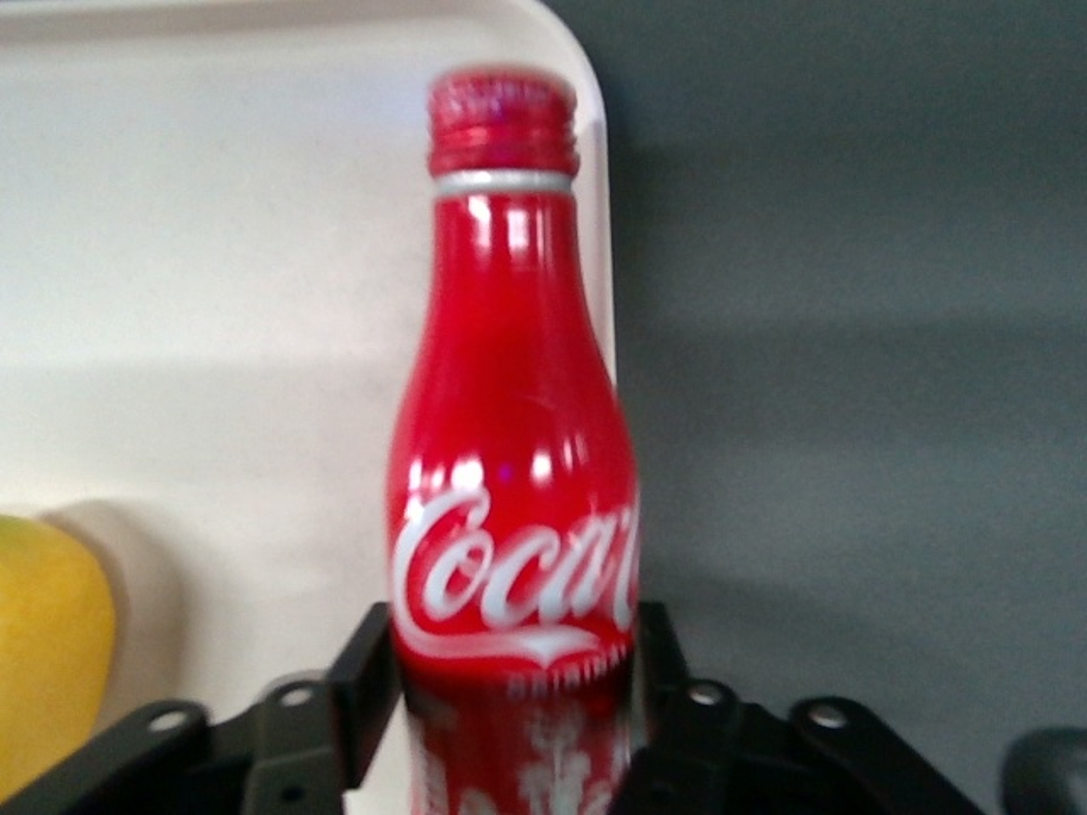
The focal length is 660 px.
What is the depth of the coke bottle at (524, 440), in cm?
11.5
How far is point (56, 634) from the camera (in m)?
0.154
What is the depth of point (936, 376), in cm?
16.5
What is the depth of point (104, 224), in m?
0.166
